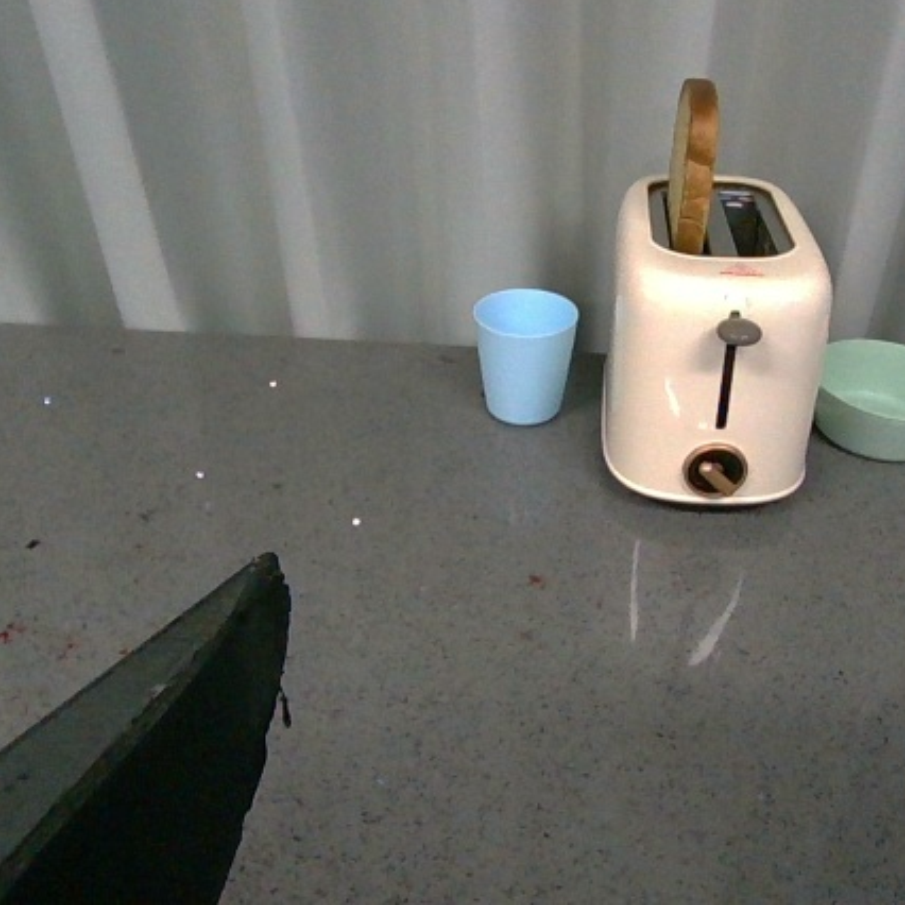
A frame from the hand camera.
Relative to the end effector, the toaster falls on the right.
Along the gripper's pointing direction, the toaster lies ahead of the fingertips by 0.352 m.
